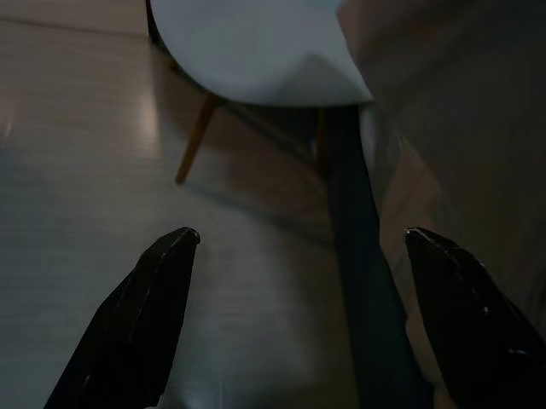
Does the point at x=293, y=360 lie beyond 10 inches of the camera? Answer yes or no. Yes
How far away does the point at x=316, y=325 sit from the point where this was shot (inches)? It's 31.5 inches away.
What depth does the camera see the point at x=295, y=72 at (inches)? 22.5 inches.
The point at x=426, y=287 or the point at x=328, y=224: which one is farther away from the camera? I'd go with the point at x=328, y=224.
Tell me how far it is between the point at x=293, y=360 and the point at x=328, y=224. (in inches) ~13.2 inches
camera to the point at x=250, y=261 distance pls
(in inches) Somewhere near 32.3 inches.
